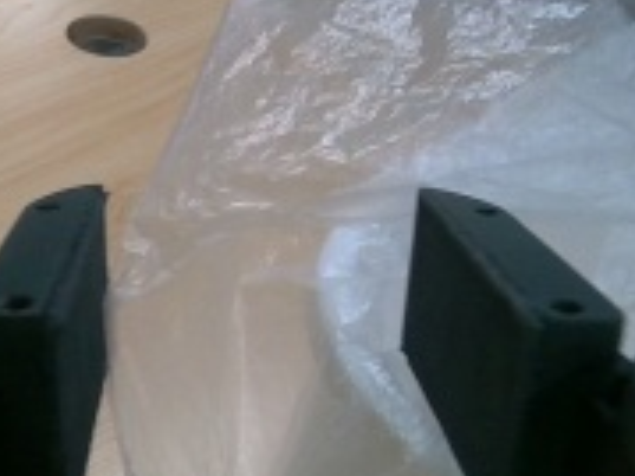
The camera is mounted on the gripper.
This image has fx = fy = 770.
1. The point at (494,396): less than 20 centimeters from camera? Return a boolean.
True
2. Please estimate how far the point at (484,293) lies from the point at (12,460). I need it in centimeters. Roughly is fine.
5 centimeters.
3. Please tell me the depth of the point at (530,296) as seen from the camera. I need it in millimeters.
83 millimeters.
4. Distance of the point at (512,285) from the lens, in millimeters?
85 millimeters.
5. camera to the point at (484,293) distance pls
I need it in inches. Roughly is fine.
3 inches.
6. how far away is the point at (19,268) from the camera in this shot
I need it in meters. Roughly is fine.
0.08 meters.
